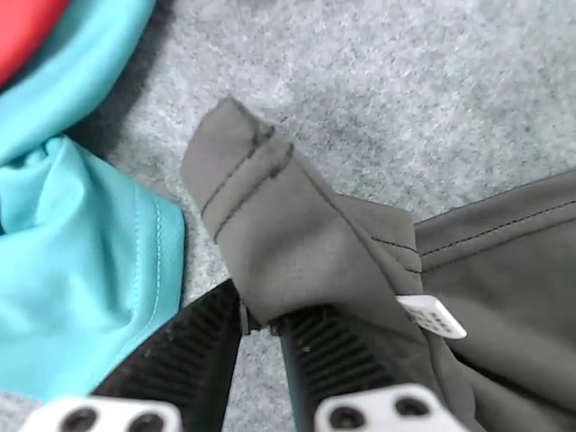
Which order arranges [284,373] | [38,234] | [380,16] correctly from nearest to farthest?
1. [38,234]
2. [380,16]
3. [284,373]

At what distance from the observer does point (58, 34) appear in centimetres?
12.0

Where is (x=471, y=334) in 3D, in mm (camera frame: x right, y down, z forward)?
(65, 41, 140)

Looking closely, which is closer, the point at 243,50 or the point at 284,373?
the point at 243,50

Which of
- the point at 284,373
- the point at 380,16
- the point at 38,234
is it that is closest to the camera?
the point at 38,234

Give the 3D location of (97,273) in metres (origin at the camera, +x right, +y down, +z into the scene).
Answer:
(-0.054, 0.018, 0.122)

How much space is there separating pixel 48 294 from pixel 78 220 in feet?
0.084

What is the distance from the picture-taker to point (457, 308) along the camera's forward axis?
143 millimetres

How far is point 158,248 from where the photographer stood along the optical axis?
136 millimetres

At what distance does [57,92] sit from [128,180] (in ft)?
0.108

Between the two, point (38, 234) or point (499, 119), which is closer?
point (38, 234)

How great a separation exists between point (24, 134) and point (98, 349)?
0.246ft

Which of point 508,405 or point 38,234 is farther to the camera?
point 508,405

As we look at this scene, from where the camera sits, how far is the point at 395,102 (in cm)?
14.2

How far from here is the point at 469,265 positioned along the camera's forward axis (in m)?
0.144

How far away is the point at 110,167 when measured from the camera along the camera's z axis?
0.134 m

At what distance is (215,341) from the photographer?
93mm

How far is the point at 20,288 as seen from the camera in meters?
0.118

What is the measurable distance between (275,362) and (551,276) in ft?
0.339

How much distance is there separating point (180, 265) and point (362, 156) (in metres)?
0.074

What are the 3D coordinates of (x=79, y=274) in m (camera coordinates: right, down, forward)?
(-0.057, 0.018, 0.119)

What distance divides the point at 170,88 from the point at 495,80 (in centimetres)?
11.1

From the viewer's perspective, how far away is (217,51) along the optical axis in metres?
0.138
